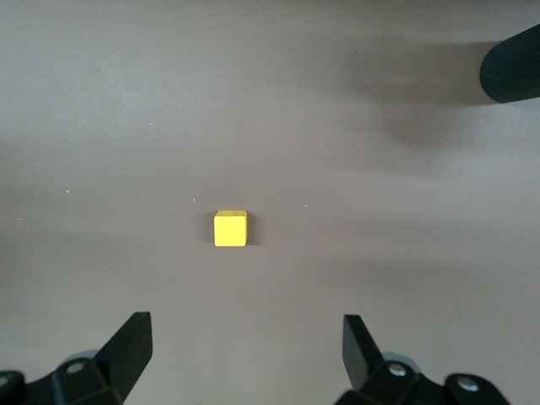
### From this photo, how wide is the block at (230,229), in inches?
2.1 in.

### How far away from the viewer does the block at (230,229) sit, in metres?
0.520 m.

